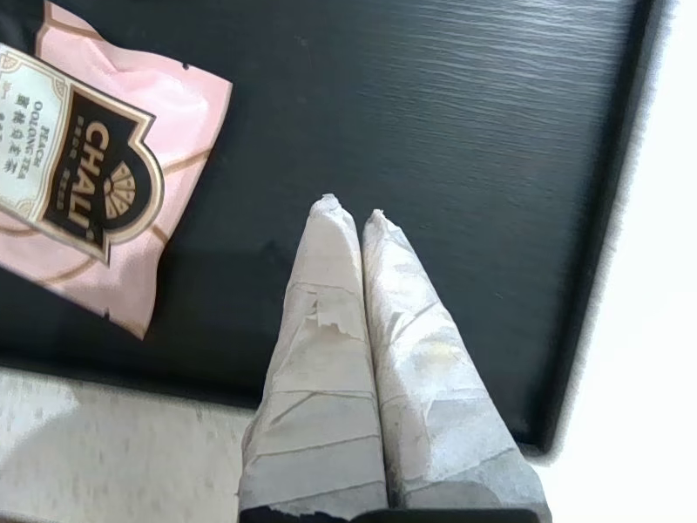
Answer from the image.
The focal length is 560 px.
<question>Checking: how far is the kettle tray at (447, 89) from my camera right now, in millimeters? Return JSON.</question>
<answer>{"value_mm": 175}</answer>
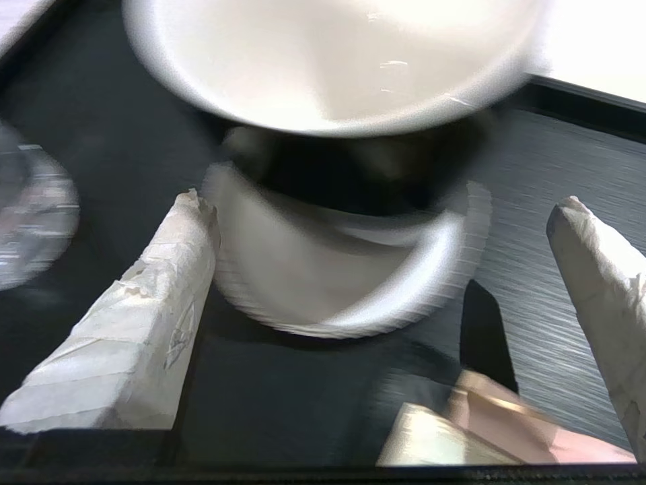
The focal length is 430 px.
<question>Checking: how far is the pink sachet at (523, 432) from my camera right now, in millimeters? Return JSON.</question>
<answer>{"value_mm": 122}</answer>
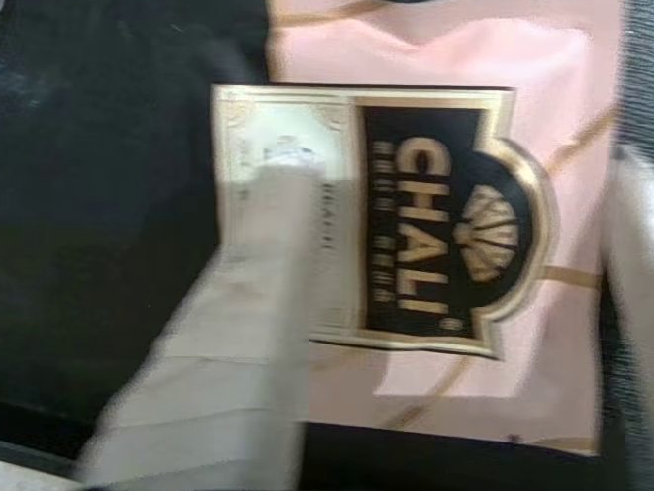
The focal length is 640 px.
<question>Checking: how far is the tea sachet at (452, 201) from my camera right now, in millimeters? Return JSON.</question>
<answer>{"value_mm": 106}</answer>
